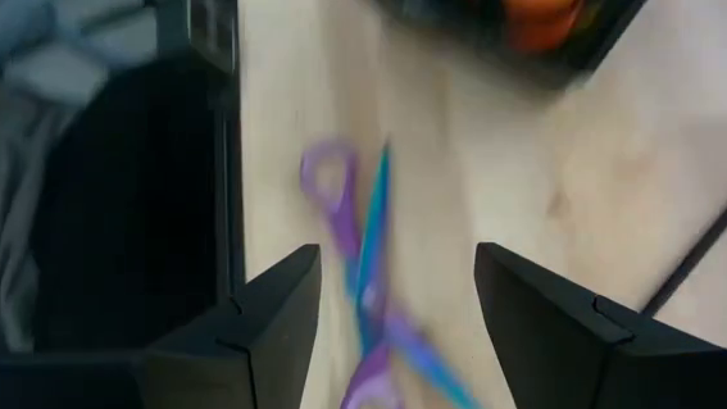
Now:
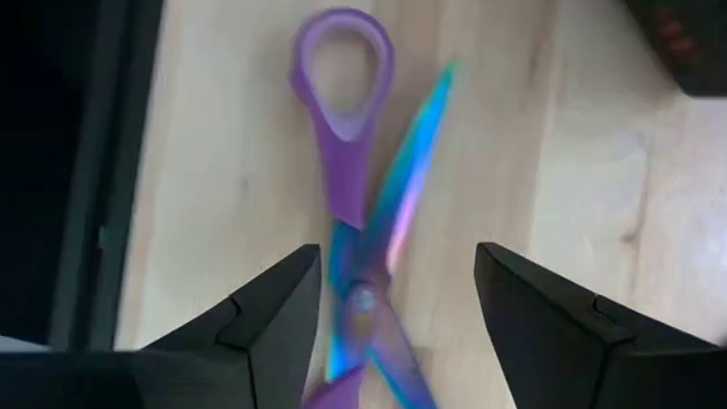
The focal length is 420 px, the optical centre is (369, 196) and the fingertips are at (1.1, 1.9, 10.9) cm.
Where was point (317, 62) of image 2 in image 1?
[317, 174]
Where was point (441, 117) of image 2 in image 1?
[389, 170]
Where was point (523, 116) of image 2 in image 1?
[446, 158]
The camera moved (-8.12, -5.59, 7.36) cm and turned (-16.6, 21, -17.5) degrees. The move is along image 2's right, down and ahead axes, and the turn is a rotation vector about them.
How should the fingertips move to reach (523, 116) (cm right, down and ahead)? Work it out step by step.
Same point in image 1: (446, 158)
Lens distortion: small
Without the rotation = (446, 158) rotated by (16.6, -21, 17.5) degrees = (320, 32)
Disparity in x = 320 - 523 = -203 px
Pixels from centre = 320 - 369 = -49 px
Depth = (focal length · move right - pixels from centre · move ahead) / disparity = (420 · (-8.12) - (-49) · 7.36) / (-203) = (-3410.4 - (-360.64)) / (-203) = -3049.76 / (-203) = 15.0 cm
Right of the camera = (x - centre x) · depth / focal length = (523 - 369) · 15.0 / 420 = 5.5 cm
Down from the camera = (y - centre y) · depth / focal length = (116 - 196) · 15.0 / 420 = -2.9 cm
From the fingertips = (right, down, depth) - fingertips = (5.5, -2.9, 15.0) - (1.1, 1.9, 10.9) = (4.4, -4.8, 4.1) cm
Between the fingers? no
